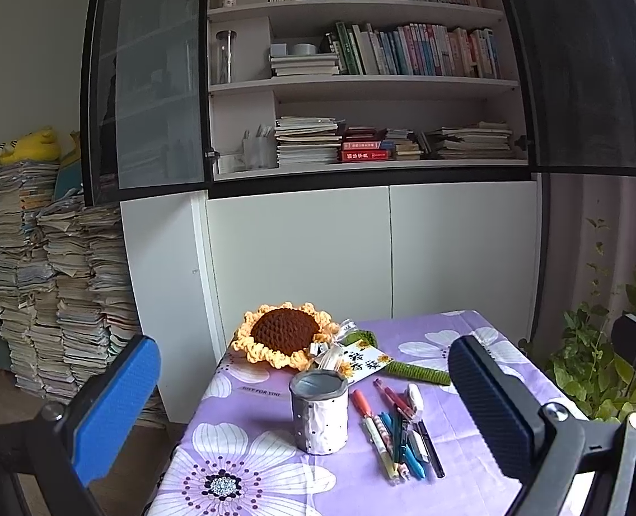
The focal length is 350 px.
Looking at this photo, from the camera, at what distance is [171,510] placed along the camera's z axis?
0.934ft

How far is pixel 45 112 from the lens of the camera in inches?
43.51

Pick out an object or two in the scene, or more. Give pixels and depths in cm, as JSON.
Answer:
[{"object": "empty cup", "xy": [319, 412], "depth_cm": 37.6}, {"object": "tag", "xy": [364, 360], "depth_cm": 57.1}, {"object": "crochet sunflower", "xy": [283, 332], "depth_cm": 62.2}]

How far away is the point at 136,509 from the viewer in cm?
70.6

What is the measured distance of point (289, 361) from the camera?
592mm

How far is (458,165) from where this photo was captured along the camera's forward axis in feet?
3.074

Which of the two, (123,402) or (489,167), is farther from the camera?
(489,167)

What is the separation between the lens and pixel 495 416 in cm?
7.9

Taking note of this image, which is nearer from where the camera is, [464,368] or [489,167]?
[464,368]

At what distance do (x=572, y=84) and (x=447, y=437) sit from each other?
951 millimetres

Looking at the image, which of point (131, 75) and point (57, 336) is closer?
point (131, 75)

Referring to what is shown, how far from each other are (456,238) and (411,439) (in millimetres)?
712

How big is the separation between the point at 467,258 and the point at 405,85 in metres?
0.573

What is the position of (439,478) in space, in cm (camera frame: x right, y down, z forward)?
(14.5, 26.4, 32.8)

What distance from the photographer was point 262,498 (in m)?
0.321

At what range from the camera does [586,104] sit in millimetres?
648

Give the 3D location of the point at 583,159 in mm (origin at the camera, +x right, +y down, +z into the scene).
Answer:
(740, -261, 711)

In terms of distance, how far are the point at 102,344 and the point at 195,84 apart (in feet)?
3.132
